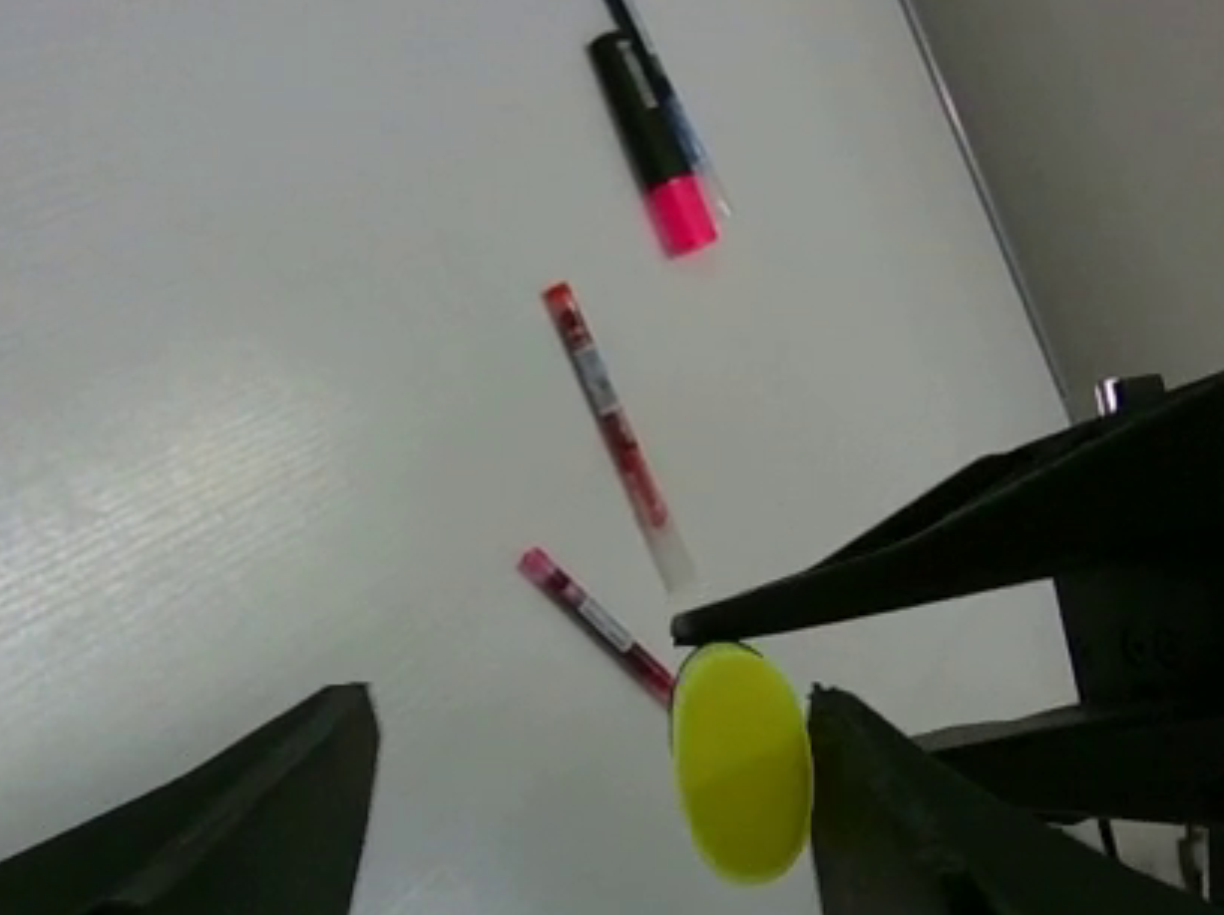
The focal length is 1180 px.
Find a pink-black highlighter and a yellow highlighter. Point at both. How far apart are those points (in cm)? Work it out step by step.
Pink-black highlighter: pixel (668, 174), depth ~ 54.5 cm
Yellow highlighter: pixel (743, 752), depth ~ 14.1 cm
Offset across the image ~ 20.4 cm
Depth offset = 54.5 - 14.1 = 40.4 cm
Straight-line distance = sqrt(offset across the image**2 + depth offset**2) = sqrt(20.4**2 + 40.4**2) = 45.3 cm
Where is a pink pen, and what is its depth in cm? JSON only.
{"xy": [537, 563], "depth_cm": 46.5}
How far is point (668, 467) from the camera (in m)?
0.53
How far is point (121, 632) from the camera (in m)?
0.36
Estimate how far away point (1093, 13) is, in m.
0.77
